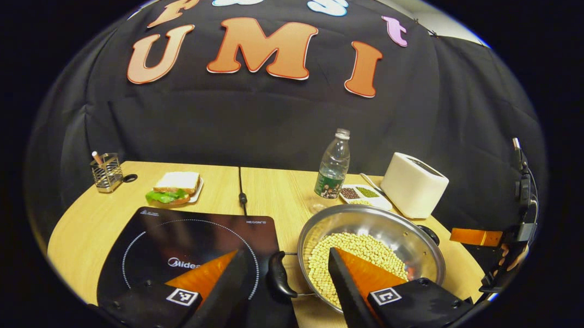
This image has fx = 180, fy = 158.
Looking at this photo, what's the depth of the point at (312,74) in inches? Return JSON.
Answer: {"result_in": 21.4}
Compared with the point at (419,147), is the point at (320,266) farther from the camera? Return JSON.
Answer: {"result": false}
Identify the one closer to the camera: the point at (271,44) or the point at (384,248). Return JSON.
Answer: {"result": "point at (384,248)"}
